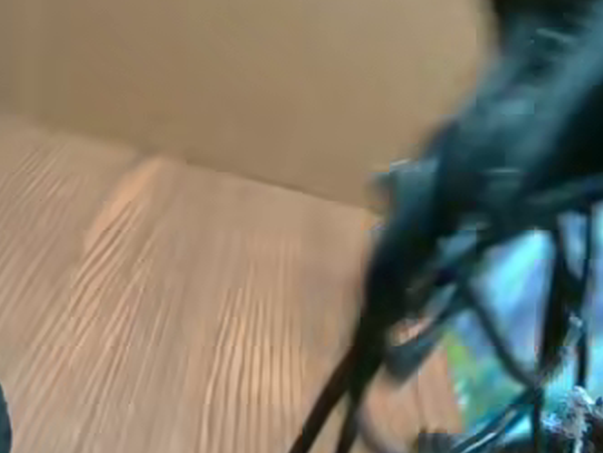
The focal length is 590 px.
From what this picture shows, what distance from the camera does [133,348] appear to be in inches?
21.94

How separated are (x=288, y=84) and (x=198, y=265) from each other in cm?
27.6

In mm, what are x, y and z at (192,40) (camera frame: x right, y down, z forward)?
(-140, -240, 753)

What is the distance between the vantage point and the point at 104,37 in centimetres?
75.3

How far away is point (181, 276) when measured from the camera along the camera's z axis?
658 mm

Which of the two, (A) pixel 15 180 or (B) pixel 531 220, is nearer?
(B) pixel 531 220

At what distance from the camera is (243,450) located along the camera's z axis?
506 mm

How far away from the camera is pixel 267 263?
0.721 m

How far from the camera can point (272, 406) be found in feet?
1.802

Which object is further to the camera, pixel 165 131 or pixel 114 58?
pixel 165 131

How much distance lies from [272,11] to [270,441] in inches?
19.80

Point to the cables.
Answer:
(370, 339)

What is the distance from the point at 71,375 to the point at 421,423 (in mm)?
332

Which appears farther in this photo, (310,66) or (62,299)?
(310,66)

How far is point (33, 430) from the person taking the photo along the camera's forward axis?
465mm

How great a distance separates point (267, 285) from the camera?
2.252 ft

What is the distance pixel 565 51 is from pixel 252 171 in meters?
0.720

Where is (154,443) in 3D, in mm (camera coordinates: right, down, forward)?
(-120, 177, 486)

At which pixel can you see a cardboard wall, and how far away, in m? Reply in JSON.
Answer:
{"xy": [212, 9], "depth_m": 0.732}
